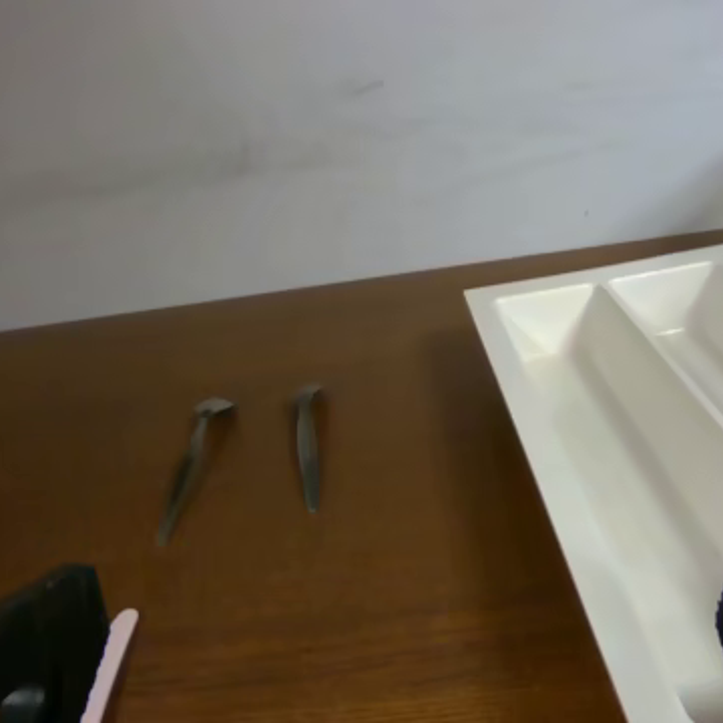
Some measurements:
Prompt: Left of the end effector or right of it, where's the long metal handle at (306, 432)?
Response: left

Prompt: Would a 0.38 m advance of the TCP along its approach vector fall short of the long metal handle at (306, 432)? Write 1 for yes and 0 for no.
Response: 0

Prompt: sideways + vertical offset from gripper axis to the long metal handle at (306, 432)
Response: left: 0.072 m and down: 0.155 m

